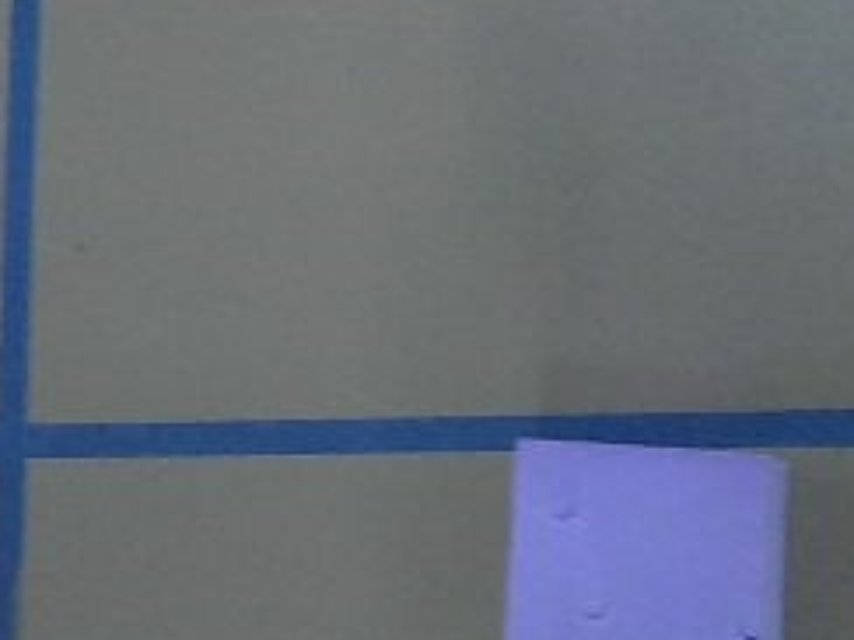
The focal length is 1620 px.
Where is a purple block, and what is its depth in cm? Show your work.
Position in the image: (642, 554)
Endpoints: (512, 569), (781, 586)
Size in the image = sqrt((781 - 512)^2 + (586 - 569)^2) = 270 px
True size ≈ 6.4 cm
Distance from the camera = focal length * true size / size in the image = 1620 * 6.4 / 270 = 38.4 cm
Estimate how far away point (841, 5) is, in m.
0.449
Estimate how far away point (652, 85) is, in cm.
45.6
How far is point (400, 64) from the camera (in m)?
0.470
